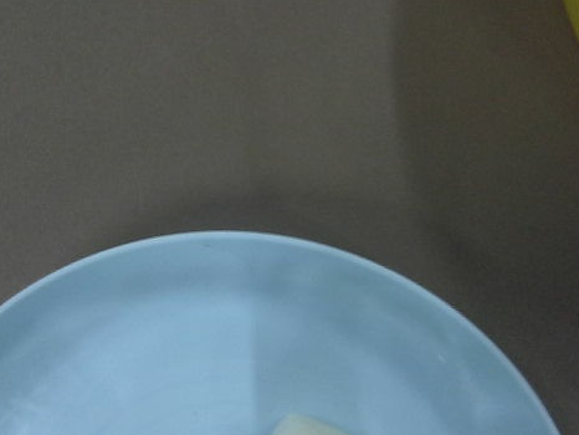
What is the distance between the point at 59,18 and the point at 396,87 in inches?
3.80

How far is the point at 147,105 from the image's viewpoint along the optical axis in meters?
0.161

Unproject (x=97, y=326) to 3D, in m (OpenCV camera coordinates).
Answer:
(-0.053, 0.030, 0.156)

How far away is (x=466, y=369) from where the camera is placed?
0.491 feet

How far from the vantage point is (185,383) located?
0.159m

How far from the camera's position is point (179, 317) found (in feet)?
0.520

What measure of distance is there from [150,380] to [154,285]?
2.8 centimetres

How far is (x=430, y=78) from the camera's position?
163 millimetres

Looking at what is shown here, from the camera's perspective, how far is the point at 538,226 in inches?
6.48

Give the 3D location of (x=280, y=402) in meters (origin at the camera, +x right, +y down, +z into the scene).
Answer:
(-0.003, 0.052, 0.160)

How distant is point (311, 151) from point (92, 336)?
0.263 feet

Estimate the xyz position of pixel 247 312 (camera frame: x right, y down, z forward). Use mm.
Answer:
(-12, 26, 159)

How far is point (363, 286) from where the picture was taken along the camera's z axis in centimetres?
14.8

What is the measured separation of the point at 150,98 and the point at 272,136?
0.036m

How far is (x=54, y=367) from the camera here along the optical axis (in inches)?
6.14

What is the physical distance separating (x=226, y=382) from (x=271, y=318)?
0.022 meters

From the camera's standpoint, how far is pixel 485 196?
0.164m
